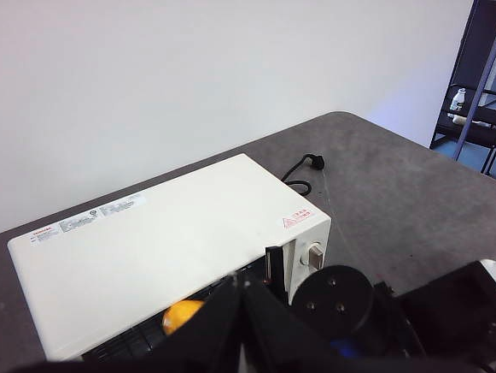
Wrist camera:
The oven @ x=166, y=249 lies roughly 35.2 cm from the fingertips.
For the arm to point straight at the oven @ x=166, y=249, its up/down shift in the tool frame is 14.0 cm down.
